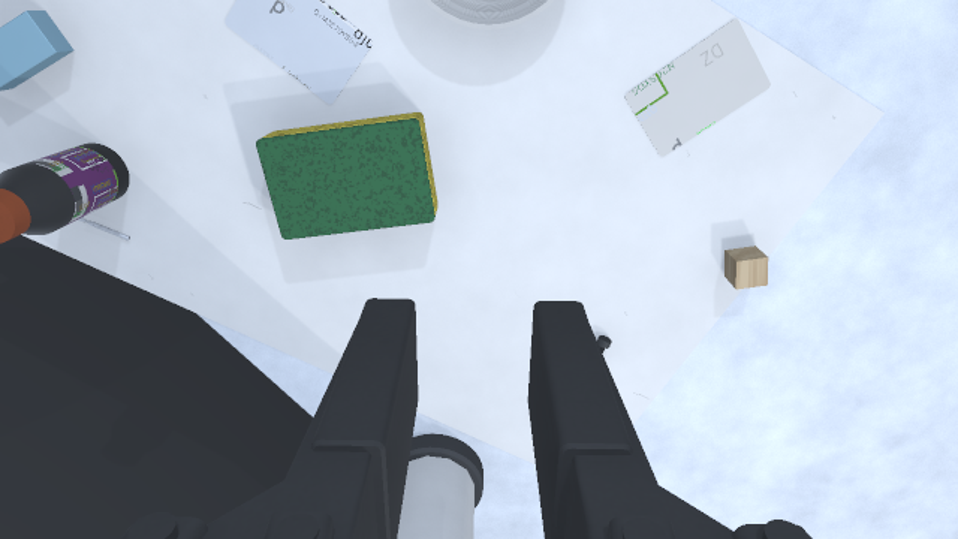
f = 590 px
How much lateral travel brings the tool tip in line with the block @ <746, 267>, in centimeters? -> right: 19.8cm
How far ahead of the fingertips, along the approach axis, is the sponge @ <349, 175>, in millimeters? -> 294mm
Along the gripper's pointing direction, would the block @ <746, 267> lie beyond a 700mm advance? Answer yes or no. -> no
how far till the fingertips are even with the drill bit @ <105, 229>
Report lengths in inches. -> 12.8in
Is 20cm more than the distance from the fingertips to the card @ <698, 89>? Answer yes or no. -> no
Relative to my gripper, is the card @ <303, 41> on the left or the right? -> left
